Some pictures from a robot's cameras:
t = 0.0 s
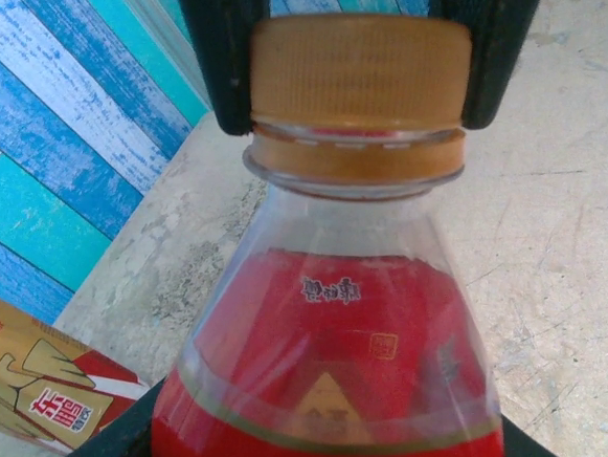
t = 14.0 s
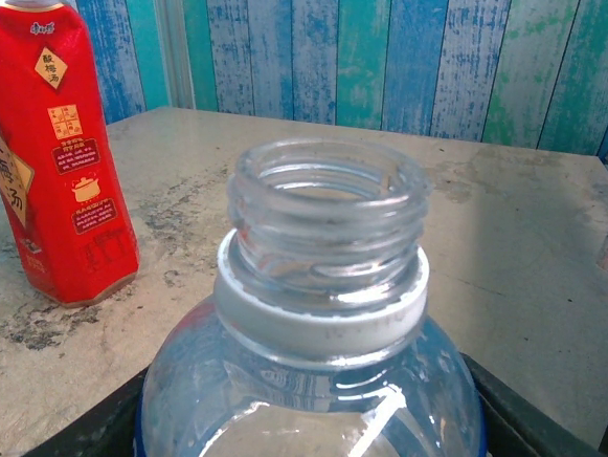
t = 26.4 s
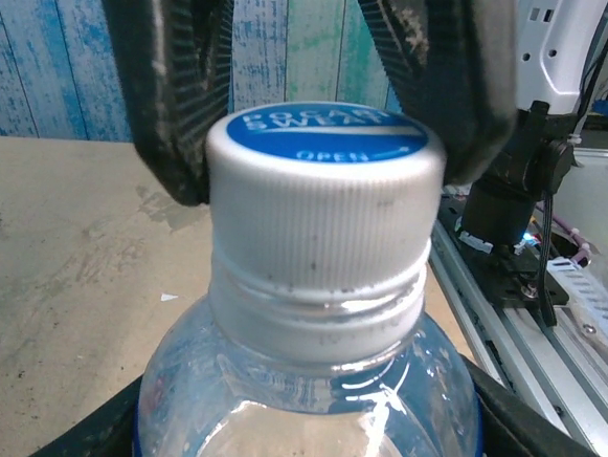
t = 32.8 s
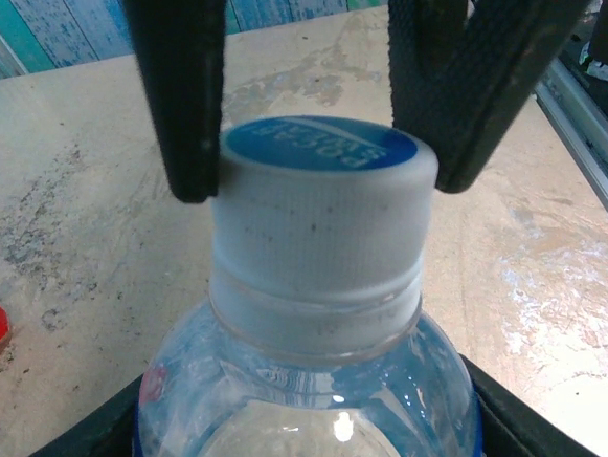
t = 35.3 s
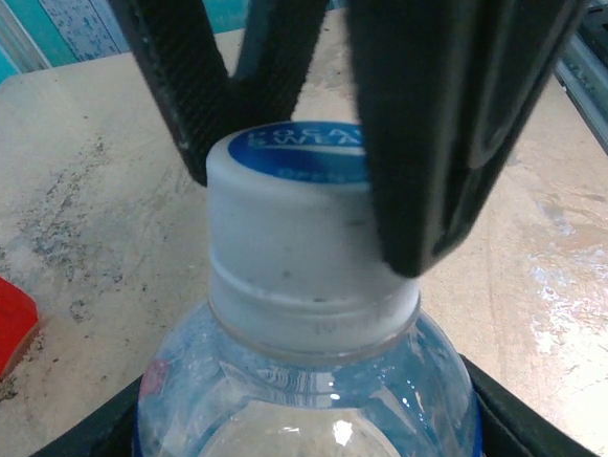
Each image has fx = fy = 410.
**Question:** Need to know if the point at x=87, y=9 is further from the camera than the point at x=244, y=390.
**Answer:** yes

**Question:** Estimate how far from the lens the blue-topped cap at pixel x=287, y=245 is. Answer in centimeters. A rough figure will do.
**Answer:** 5

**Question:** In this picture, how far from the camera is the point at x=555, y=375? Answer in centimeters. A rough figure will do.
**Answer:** 18

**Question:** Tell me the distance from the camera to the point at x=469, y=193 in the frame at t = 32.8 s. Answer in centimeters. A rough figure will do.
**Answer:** 27

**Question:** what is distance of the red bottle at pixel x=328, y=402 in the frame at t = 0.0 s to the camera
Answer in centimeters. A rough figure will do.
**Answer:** 6

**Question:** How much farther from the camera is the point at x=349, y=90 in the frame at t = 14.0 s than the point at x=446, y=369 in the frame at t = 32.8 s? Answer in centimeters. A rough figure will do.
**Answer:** 61

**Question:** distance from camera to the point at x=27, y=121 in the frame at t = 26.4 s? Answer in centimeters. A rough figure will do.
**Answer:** 66

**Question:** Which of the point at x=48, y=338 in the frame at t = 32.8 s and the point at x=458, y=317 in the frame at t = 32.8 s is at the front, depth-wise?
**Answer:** point at x=458, y=317 in the frame at t = 32.8 s

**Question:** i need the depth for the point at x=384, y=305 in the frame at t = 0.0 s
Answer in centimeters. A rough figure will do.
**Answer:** 7

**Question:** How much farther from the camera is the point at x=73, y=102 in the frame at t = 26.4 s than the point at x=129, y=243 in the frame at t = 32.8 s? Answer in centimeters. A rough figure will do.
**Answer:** 34

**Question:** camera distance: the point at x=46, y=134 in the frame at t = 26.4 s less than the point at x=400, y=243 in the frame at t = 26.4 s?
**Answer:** no

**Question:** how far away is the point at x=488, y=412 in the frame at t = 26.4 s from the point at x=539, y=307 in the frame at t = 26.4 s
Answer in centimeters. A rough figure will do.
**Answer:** 32

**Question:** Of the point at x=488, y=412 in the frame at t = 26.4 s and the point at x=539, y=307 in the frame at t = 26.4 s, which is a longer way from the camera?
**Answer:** point at x=539, y=307 in the frame at t = 26.4 s

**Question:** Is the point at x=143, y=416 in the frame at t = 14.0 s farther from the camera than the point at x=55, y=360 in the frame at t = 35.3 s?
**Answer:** no

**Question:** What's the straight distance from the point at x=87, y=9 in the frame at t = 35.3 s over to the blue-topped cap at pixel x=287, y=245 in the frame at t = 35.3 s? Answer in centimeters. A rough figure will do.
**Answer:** 74

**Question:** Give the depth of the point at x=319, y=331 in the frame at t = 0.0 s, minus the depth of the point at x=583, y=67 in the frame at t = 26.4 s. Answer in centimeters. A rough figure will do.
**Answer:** -24

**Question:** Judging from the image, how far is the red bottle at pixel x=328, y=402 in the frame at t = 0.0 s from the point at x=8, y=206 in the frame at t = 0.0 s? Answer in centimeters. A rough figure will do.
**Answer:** 60

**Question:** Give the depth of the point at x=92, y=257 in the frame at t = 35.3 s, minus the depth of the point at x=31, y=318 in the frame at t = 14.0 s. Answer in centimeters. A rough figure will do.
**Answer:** 5

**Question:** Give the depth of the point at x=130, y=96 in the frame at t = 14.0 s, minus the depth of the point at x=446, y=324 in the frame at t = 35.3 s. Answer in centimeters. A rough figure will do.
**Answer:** 50

